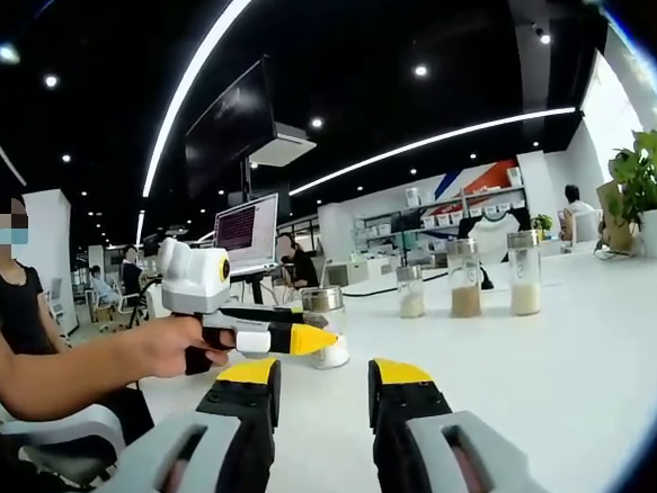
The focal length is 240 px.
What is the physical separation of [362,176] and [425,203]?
171.0cm

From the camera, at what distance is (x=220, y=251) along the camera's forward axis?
230 mm

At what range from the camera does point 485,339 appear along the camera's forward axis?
0.222 m

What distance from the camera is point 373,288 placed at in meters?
0.780

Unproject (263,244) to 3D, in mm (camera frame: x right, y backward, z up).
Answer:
(-213, -759, 6)

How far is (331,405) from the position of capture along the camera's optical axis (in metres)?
0.160

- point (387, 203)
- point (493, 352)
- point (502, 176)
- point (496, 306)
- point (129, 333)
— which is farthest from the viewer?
point (387, 203)

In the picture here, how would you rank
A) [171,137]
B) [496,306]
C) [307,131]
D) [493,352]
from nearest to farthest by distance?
[493,352]
[496,306]
[171,137]
[307,131]

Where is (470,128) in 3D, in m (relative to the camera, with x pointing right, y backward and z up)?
(2.219, -2.908, 1.859)

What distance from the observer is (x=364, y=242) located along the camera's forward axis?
5.899 metres

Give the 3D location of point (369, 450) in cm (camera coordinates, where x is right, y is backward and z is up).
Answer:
(2.5, -10.1, -12.2)

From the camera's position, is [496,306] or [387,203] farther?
[387,203]

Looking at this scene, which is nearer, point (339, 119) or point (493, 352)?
point (493, 352)

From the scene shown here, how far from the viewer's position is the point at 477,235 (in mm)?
1085

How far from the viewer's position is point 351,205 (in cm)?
600.6

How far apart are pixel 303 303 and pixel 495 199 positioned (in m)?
5.137

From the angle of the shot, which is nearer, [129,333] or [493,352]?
[129,333]

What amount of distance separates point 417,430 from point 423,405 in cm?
1.4

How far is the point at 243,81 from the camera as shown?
663mm

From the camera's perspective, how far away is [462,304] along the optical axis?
31.6 cm

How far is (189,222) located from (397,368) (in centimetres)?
681.3

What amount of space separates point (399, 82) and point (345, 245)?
413.2 cm

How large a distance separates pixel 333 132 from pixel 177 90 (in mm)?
2707
